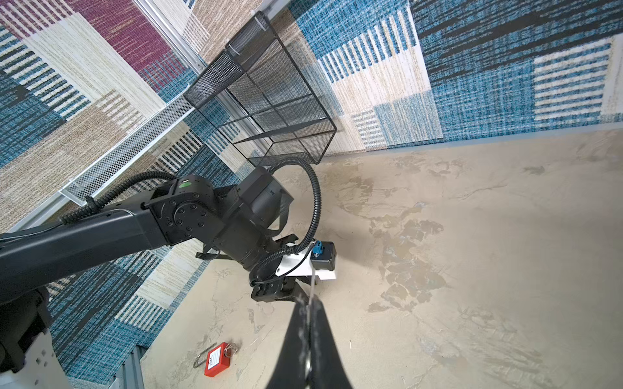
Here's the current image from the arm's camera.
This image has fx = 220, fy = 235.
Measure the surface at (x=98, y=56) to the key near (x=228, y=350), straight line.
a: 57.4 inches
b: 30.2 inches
b
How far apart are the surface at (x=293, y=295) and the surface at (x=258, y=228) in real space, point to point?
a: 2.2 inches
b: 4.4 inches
b
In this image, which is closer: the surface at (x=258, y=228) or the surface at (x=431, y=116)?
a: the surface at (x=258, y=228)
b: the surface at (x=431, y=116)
a
